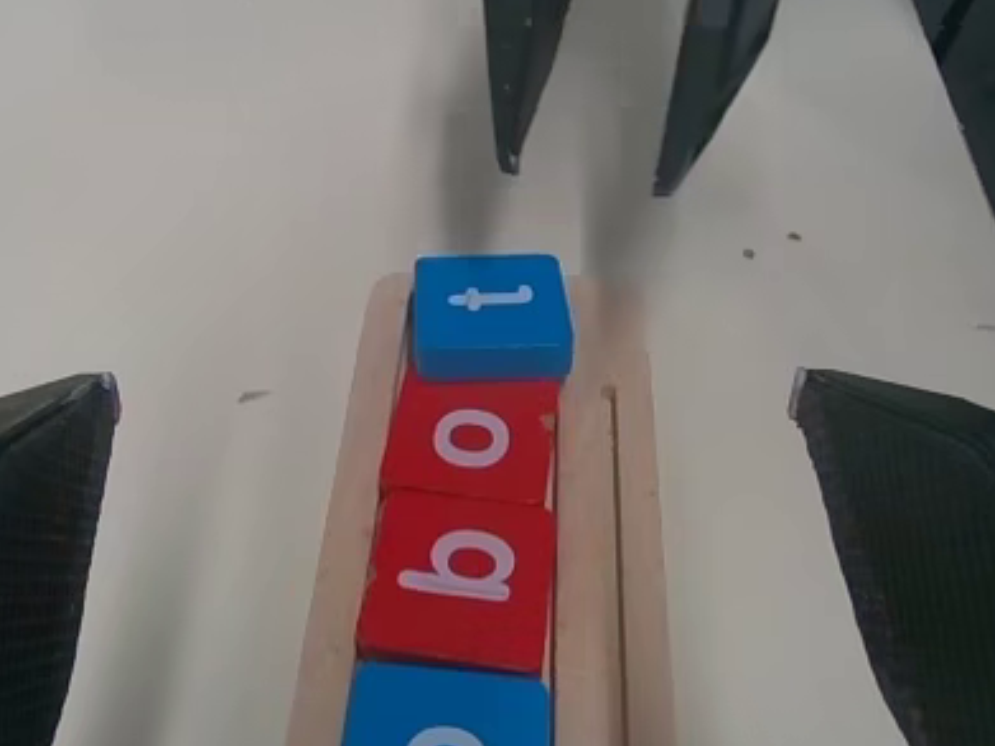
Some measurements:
Input: Width of the red block seen at (459, 591) please. In millimetres, please. No need to be exact. Write numbers in words.
Output: Thirty millimetres.
Input: Find the distance between the red block seen at (459, 591) and the camera. In millimetres, please. No need to be exact. Write numbers in words.
Output: One hundred sixty-seven millimetres.
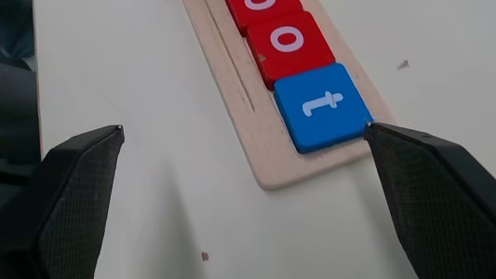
Input: Find the distance between the red block seen at (288, 46) and the camera. In millimetres, please. No need to be exact. Write numbers in words.
Output: One hundred sixty-three millimetres.
